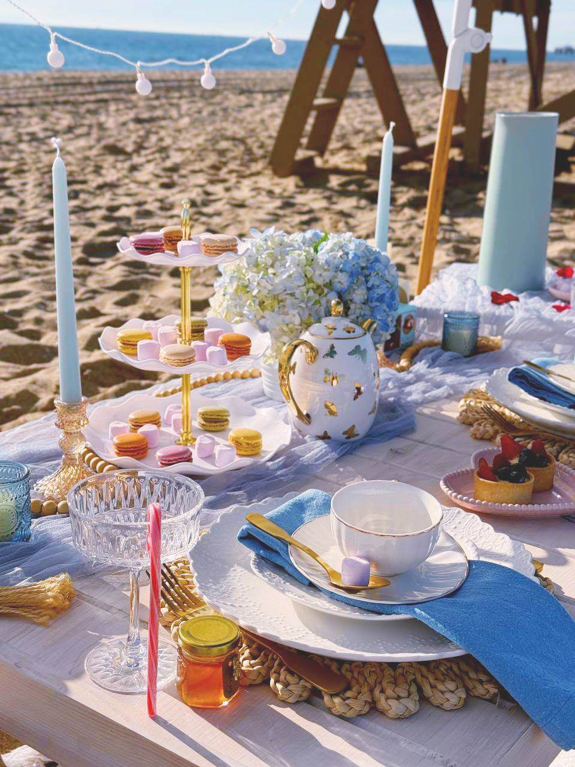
Of the crystal goblet and the scalloped white platter near [314, 624], name the bigger one. Format: JSON Answer: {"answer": "scalloped white platter"}
Verify: width of the white hydrangea bouquet > 0.4 metres? Format: JSON Answer: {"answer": false}
In the real world, how wide is the crystal goblet, in m? Format: JSON Answer: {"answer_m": 0.09}
Tell me how long the light blue taper candle near [63, 284] is, end to end. I need it in m. Format: JSON Answer: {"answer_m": 0.27}
